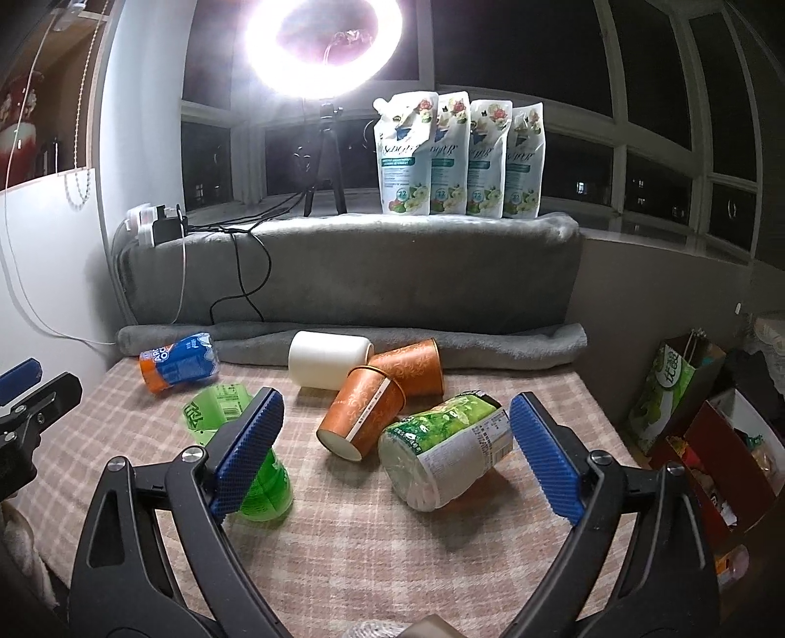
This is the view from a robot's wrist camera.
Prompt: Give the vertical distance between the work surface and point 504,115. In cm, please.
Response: approximately 37.4 cm

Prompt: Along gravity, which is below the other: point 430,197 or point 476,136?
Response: point 430,197

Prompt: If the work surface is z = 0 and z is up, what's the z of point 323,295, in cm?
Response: approximately 9.2 cm

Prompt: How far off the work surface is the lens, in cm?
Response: approximately 25.4 cm

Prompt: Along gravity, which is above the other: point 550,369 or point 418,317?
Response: point 418,317

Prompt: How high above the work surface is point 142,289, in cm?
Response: approximately 11.8 cm

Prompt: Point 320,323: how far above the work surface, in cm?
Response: approximately 4.8 cm

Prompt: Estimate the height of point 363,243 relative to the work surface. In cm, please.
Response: approximately 16.6 cm

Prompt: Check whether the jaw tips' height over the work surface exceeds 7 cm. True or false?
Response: true

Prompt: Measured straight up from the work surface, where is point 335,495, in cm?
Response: approximately 0.0 cm

